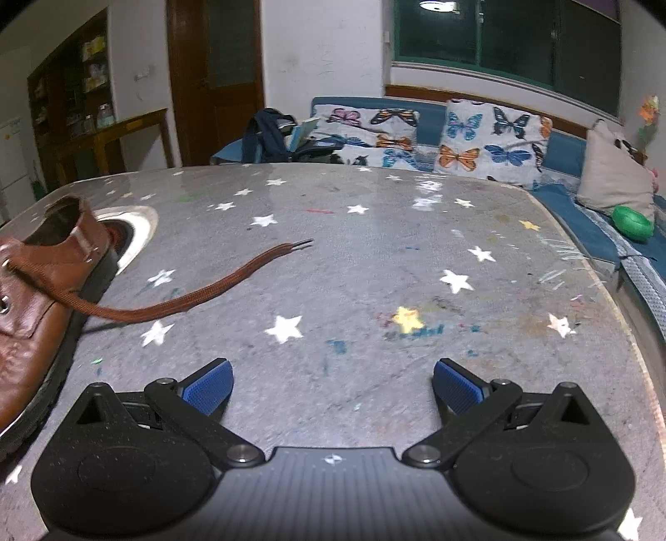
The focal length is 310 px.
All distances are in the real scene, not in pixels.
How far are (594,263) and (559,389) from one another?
0.272 m

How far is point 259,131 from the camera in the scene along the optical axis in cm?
115.8

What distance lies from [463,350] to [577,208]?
1.667 metres

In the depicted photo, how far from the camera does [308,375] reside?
0.511 ft

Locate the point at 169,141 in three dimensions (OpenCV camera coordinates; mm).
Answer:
(-1377, -1229, 2130)

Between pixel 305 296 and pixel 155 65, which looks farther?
pixel 155 65

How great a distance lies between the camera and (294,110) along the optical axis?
70.58 inches

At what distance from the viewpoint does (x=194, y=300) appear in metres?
0.199

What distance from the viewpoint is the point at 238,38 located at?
5.591 feet

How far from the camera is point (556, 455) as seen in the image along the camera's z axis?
0.045 meters

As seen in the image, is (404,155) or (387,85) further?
(387,85)

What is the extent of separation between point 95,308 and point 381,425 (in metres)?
0.196

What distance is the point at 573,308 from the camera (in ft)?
0.616

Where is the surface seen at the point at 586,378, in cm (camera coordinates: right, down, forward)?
(15.8, 5.6, 13.7)

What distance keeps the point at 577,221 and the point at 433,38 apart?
5.835 ft

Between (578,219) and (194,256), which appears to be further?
(578,219)

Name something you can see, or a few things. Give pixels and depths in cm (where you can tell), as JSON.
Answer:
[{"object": "shoe", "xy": [29, 316]}, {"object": "table", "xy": [375, 271], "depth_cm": 23.0}]

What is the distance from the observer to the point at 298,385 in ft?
0.494
